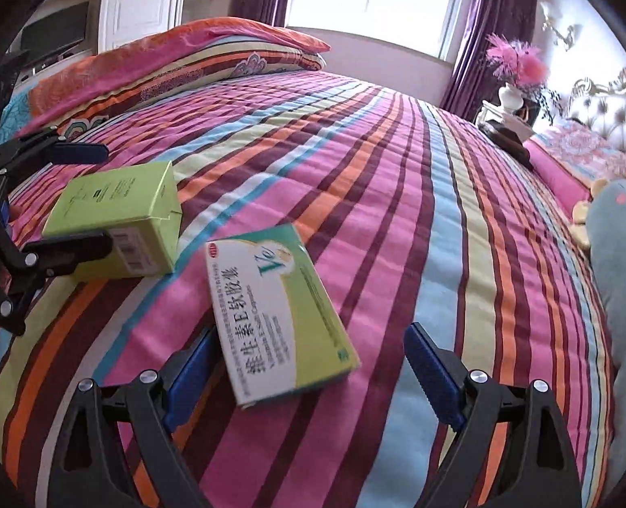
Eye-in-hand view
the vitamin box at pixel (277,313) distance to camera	0.103m.
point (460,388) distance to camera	0.064m.
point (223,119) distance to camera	0.302m.
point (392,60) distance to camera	1.674m.
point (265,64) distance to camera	0.640m.
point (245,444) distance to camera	0.080m.
